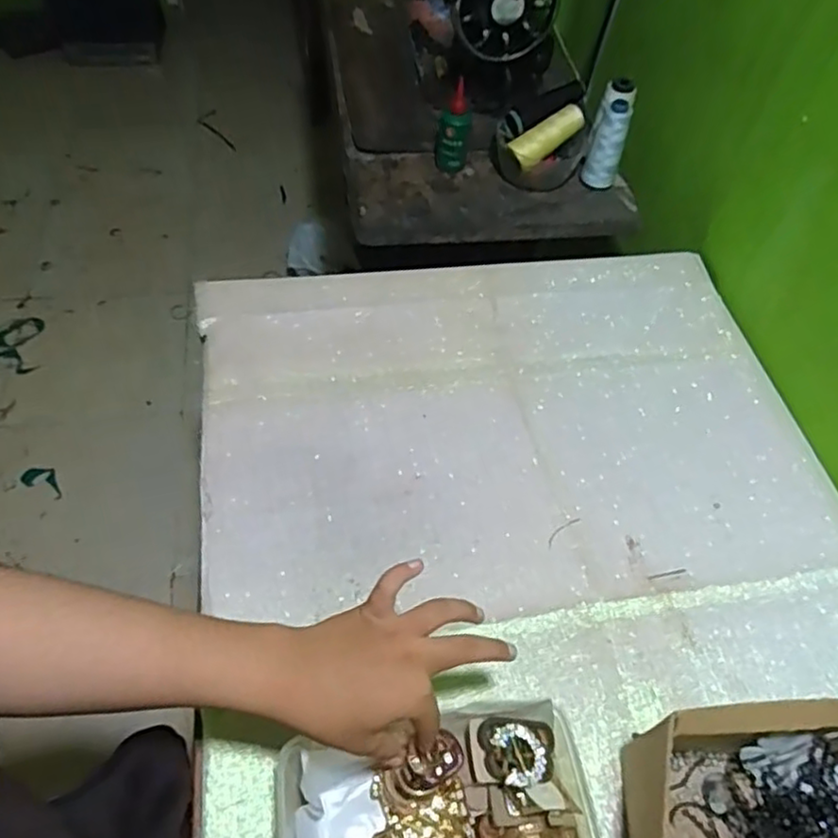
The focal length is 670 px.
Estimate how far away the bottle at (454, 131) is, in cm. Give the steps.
Edge pixels: (461, 76), (446, 173)
True span ≈ 13.1 cm
Span in pixels = √((461 − 446)² + (173 − 76)²) = 98 px
Distance from the camera = focal length × true span ÷ span in pixels = 670 × 13.1 ÷ 98 = 89.6 cm
